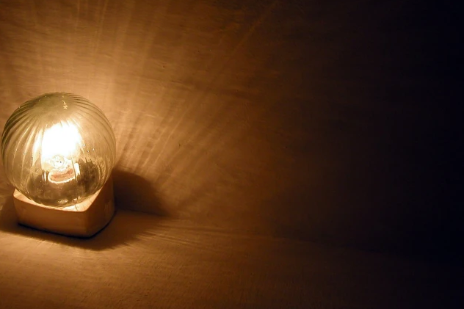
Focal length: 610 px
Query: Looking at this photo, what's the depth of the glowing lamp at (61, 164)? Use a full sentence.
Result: The glowing lamp at (61, 164) is at a depth of 567 mm.
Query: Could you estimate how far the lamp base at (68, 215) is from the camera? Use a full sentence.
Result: The photo places the lamp base at (68, 215) at a depth of 579 mm.
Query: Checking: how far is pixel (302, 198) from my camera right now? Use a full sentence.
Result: The estimated depth of pixel (302, 198) from the camera is 592 mm.
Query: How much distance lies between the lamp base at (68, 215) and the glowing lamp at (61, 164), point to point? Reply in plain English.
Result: Straight-line distance, the lamp base at (68, 215) to the glowing lamp at (61, 164): 51 mm.
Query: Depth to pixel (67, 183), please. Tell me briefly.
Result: From the lens, pixel (67, 183) is about 561 mm away.
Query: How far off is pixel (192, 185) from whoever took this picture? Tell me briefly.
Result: The range from the camera to pixel (192, 185) is 614 mm.
